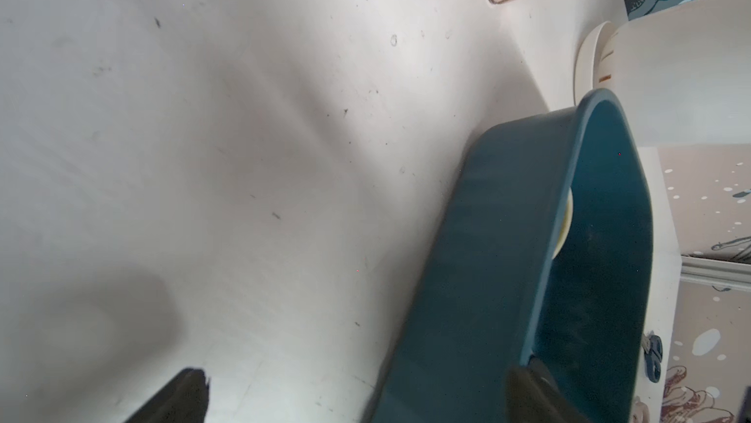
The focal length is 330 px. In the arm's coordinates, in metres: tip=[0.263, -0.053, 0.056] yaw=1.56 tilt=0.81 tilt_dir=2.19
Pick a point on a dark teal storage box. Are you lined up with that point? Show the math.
Dark teal storage box: pixel (504, 304)
Where the gripper would land if lowered vertically: (283, 328)
Gap right in the picture ≈ 0.065 m
Gap up in the picture ≈ 0.009 m
Picture right, in the arm's axes = (cos(yaw), sin(yaw)) = (cos(1.56), sin(1.56)) = (0.011, 1.000)
Picture up, in the arm's axes = (-sin(yaw), cos(yaw)) = (-1.000, 0.011)
Move = gap right · picture right + gap up · picture up = 0.065 · (0.011, 1.000) + 0.009 · (-1.000, 0.011) = (-0.008, 0.065) m
New position = tip + move = (0.263, -0.053) + (-0.008, 0.065) = (0.255, 0.012) m
Length of the move = √((-0.008)² + 0.065²) = 0.065 m
Lined up (within 0.02 m)? 0.065 ≥ 0.02, so no
